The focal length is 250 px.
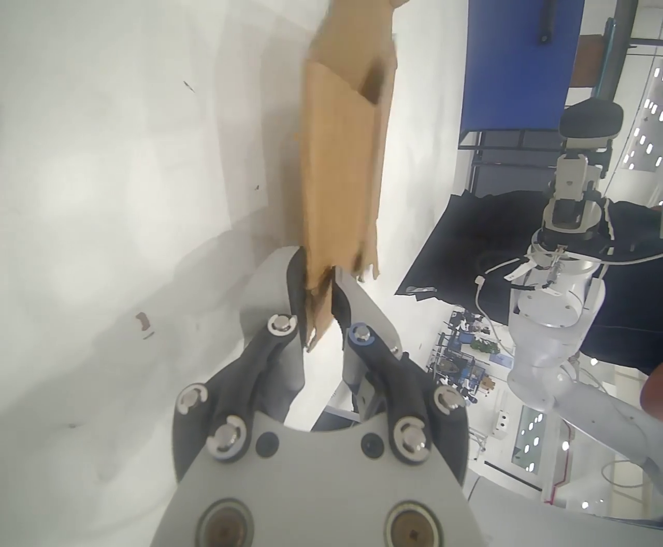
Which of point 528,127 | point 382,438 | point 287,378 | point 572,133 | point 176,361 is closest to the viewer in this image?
point 382,438

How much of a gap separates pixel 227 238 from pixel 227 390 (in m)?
0.07

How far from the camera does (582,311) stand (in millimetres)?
318

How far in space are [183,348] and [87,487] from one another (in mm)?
65

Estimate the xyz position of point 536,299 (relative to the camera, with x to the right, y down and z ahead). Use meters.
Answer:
(0.295, 0.035, 0.328)

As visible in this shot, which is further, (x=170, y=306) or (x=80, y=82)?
(x=170, y=306)

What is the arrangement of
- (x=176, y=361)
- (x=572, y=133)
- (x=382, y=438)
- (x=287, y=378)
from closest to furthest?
(x=382, y=438) → (x=287, y=378) → (x=176, y=361) → (x=572, y=133)

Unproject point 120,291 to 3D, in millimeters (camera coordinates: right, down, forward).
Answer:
(-72, 7, 86)

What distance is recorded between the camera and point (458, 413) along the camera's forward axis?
66 mm

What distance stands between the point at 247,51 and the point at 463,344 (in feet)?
20.00

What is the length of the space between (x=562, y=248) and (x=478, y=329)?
5.82 meters

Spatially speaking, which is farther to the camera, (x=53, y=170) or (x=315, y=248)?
(x=315, y=248)

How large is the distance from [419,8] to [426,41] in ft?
0.11

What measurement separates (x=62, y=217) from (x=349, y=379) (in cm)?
10.6

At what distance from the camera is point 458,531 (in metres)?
0.04

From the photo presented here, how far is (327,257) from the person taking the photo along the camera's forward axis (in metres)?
0.14

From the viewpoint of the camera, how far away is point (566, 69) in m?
0.35

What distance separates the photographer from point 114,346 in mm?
88

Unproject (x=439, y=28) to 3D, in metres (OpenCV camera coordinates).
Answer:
(0.129, -0.268, 0.250)

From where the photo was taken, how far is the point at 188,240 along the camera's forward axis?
3.99 inches

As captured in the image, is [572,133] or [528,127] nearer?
[572,133]

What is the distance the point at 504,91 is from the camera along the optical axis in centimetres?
40.3

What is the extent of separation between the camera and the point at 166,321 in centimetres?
10.2
